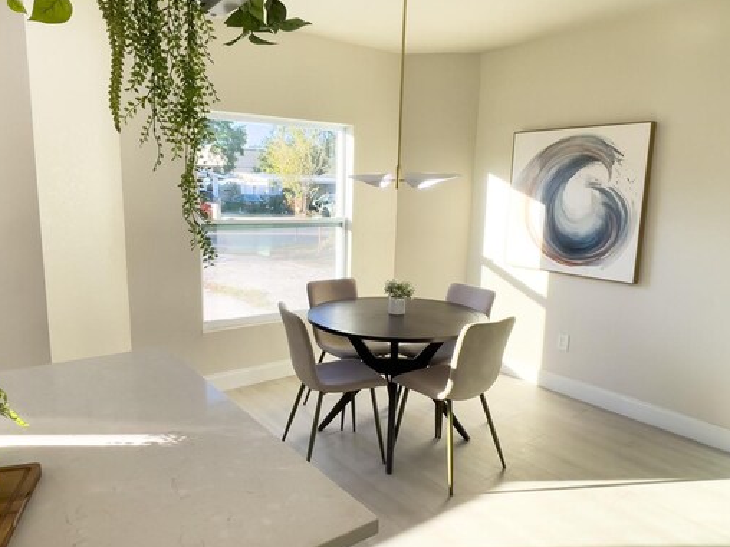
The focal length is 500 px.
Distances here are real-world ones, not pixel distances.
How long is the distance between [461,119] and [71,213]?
9.97 feet

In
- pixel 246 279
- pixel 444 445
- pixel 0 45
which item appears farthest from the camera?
pixel 246 279

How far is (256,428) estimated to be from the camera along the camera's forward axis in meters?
1.24

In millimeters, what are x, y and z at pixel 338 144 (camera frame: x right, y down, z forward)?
(-222, -1065, 4149)

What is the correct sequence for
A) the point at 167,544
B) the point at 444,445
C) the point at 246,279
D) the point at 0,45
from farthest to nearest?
the point at 246,279 → the point at 444,445 → the point at 0,45 → the point at 167,544

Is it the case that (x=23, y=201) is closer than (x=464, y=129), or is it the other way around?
(x=23, y=201)

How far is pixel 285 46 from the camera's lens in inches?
143

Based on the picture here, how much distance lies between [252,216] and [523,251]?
6.96 ft

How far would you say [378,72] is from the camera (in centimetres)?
415

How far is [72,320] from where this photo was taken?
2.54 m

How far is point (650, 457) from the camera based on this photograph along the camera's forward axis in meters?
2.92

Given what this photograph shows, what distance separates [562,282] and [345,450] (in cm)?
205

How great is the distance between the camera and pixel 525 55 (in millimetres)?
3862

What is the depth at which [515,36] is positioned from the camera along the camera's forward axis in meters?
3.71

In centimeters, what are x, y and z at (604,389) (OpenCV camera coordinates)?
(169, 82, 356)

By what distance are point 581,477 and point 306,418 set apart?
5.44 feet

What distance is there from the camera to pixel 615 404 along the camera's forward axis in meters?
3.50

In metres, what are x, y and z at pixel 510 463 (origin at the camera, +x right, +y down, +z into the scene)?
(0.81, 1.06, 2.80)

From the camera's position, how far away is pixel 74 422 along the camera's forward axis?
4.03 feet

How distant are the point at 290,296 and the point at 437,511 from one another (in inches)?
86.2

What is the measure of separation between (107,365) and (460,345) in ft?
5.02

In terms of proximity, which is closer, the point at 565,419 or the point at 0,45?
the point at 0,45
